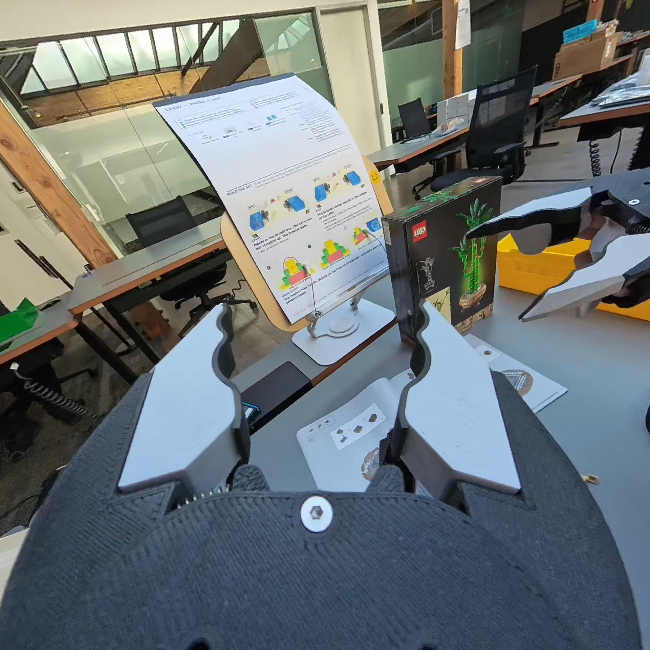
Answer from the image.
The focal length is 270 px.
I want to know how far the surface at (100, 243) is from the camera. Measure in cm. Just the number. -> 210.6
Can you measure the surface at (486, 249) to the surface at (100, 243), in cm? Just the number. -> 263.9
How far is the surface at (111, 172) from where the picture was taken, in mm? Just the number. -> 3027
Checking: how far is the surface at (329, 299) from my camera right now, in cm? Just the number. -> 50.7
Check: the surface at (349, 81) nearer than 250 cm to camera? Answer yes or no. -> No
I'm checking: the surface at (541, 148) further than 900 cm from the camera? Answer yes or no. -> No
